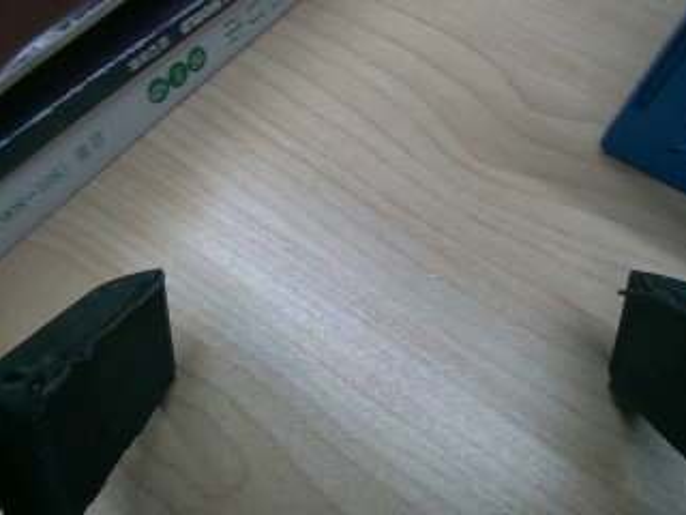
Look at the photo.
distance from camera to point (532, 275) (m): 0.109
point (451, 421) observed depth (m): 0.096
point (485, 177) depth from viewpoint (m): 0.121
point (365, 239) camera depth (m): 0.114
